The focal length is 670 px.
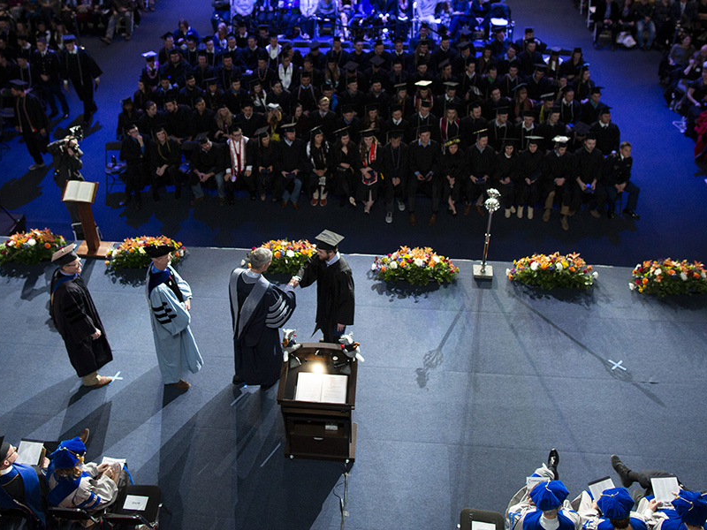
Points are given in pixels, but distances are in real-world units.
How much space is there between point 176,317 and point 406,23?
11.5 m

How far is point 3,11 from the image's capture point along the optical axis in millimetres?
15577

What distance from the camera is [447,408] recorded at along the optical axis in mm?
6314

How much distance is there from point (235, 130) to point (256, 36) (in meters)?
5.62

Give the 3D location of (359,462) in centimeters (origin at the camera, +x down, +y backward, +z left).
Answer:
(169, -575, -5)

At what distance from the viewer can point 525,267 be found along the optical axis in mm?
7922

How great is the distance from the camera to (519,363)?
6861 mm

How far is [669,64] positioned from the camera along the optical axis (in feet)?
45.4

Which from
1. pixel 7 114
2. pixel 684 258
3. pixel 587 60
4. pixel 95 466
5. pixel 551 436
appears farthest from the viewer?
pixel 587 60

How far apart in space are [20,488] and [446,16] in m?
13.6

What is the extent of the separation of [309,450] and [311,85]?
26.8 feet

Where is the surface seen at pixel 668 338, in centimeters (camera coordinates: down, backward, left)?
(78, -722, -334)

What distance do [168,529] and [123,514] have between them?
0.46 m

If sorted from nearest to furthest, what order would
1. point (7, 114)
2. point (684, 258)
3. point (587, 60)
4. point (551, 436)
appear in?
point (551, 436)
point (684, 258)
point (7, 114)
point (587, 60)

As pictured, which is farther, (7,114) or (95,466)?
(7,114)

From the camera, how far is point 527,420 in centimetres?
621

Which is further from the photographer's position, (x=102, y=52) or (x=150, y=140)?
(x=102, y=52)

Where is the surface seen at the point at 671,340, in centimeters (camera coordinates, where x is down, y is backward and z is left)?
(80, -720, -336)

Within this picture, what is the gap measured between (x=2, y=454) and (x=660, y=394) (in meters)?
5.76

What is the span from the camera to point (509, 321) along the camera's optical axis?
24.4 feet

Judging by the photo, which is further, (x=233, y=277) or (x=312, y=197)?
(x=312, y=197)

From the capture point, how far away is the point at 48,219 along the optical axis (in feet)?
32.7

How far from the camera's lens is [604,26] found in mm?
15543
